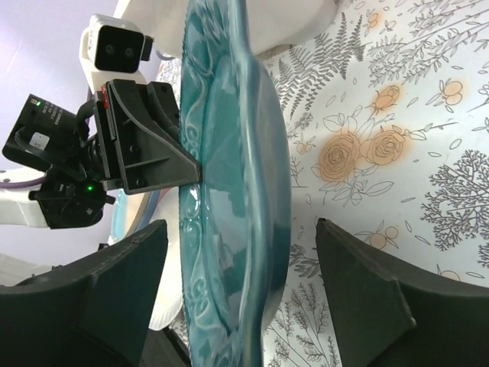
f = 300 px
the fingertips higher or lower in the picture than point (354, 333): higher
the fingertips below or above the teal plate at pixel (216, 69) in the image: below
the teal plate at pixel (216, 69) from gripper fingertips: 8.9 cm
